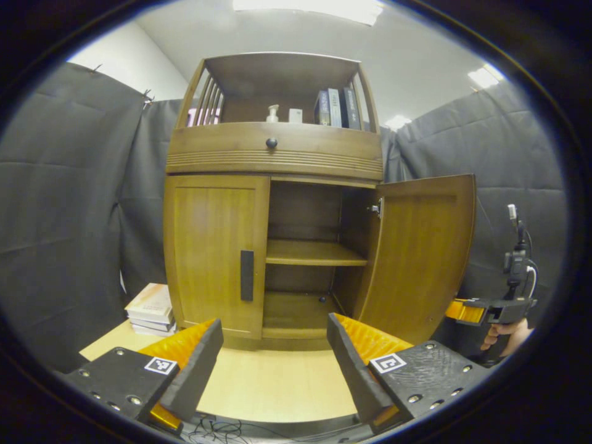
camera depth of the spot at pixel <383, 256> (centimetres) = 42.7
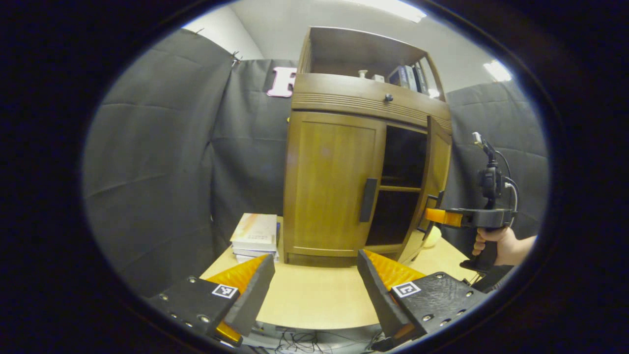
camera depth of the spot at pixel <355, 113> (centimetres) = 42.0
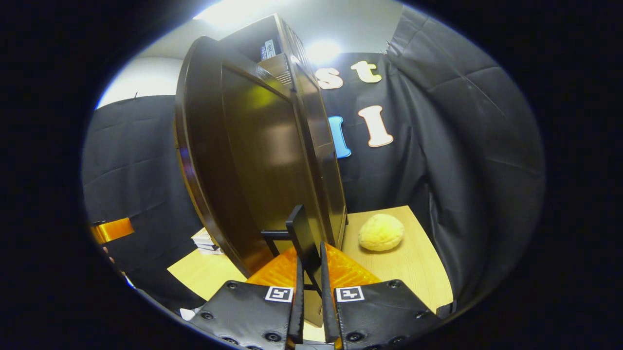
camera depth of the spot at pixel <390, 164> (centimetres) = 86.2
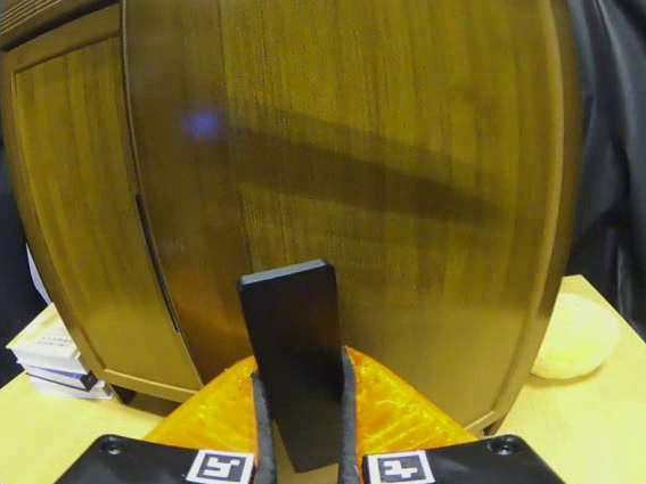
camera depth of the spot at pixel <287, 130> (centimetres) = 13.7
